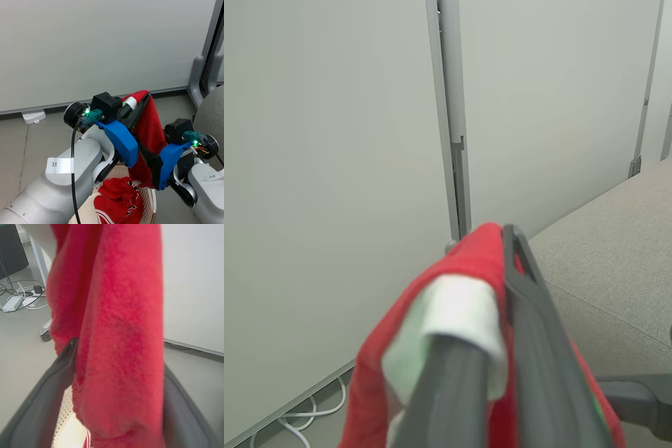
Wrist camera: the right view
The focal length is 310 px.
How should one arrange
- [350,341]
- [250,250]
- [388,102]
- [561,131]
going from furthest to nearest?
1. [561,131]
2. [350,341]
3. [388,102]
4. [250,250]

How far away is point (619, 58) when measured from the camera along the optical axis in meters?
1.019

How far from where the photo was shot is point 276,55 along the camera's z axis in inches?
18.96

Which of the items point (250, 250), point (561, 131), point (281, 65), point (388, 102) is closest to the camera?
point (281, 65)

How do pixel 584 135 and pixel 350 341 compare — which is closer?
pixel 350 341

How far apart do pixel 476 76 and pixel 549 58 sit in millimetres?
273

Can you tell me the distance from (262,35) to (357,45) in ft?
0.442

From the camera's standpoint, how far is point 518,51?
73.9 centimetres

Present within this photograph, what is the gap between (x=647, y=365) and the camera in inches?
14.23

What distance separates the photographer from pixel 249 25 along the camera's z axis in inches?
17.75

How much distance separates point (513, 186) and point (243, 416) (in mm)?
783

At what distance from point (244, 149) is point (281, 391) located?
0.467m

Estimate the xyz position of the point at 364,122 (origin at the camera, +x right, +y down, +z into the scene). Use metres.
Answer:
(-0.147, -0.184, 0.592)

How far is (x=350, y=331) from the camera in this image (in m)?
0.726

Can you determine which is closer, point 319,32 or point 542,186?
point 319,32

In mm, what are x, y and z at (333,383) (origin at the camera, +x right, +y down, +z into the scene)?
(-259, 370, 782)

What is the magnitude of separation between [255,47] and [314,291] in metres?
0.413

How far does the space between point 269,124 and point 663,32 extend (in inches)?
56.05

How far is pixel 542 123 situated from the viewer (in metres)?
0.889

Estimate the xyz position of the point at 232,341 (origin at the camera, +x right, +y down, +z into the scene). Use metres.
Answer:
(-0.354, 0.197, 0.582)

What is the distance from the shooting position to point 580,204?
121.7cm

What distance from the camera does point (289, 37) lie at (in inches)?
18.97
